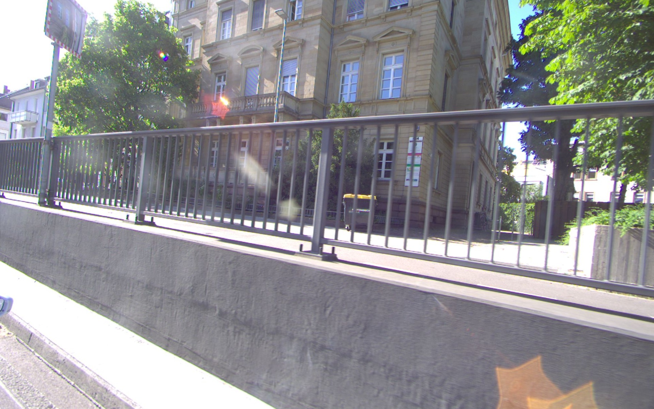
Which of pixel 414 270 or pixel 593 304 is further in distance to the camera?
pixel 414 270

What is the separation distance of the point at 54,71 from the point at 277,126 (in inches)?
173

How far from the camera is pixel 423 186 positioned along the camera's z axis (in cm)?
1620

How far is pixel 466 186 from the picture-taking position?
20.4m

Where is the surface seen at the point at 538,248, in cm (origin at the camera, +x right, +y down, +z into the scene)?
(695, 110, 1112)

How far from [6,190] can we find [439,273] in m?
7.73

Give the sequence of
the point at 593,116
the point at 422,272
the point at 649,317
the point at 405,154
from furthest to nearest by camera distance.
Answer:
the point at 405,154 → the point at 422,272 → the point at 649,317 → the point at 593,116

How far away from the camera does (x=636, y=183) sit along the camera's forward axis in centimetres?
977

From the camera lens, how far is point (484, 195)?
26978 mm

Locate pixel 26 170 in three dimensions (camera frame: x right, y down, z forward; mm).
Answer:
(-4898, -667, 5455)

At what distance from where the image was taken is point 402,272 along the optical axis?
225 inches

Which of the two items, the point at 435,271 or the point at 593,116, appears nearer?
the point at 593,116

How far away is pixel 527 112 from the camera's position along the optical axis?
6.01ft

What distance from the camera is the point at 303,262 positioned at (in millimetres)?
5831

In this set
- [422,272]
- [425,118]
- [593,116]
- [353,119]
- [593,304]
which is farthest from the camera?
[422,272]

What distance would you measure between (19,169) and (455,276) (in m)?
7.60

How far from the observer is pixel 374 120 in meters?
2.33

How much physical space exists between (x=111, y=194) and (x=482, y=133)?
4.16 meters

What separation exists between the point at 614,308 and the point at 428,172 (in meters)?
12.9

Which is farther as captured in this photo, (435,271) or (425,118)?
(435,271)

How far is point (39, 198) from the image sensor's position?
4853 millimetres

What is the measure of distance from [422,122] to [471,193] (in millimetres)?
22452

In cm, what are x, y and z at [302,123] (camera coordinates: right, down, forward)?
(-20, -67, 260)
